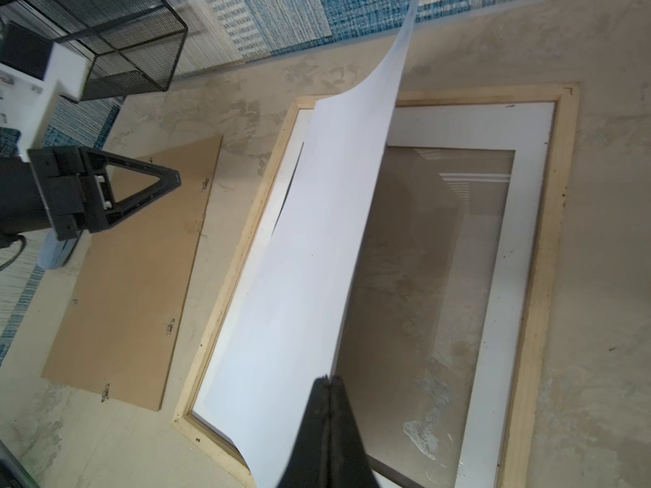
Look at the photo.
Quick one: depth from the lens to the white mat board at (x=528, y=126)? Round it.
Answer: Around 0.28 m.
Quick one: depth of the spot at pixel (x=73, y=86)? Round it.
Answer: Around 0.22 m.
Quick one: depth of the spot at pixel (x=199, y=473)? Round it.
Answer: Around 0.31 m.
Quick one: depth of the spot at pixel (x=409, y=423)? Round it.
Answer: Around 0.25 m.
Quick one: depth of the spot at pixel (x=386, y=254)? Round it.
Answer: Around 0.30 m.
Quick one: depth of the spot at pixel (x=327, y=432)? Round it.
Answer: Around 0.07 m.
